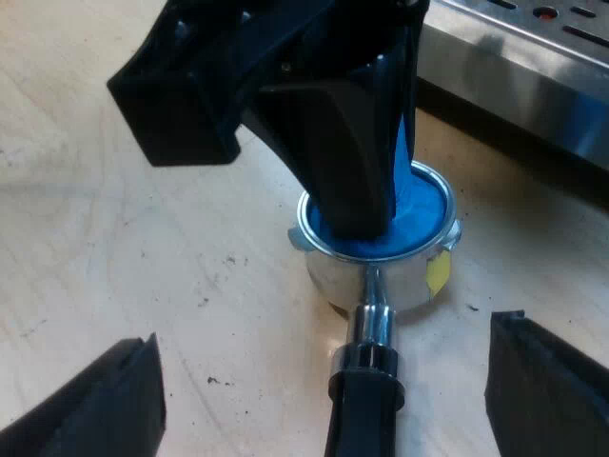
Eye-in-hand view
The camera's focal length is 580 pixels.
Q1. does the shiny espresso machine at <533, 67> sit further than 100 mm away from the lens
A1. Yep.

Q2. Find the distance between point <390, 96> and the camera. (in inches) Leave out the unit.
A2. 6.4

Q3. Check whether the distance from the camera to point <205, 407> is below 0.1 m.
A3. Nope.

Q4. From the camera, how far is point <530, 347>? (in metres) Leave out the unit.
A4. 0.095

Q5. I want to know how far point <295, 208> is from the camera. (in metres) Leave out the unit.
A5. 0.275

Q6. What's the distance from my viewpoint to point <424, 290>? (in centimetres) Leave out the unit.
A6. 22.0

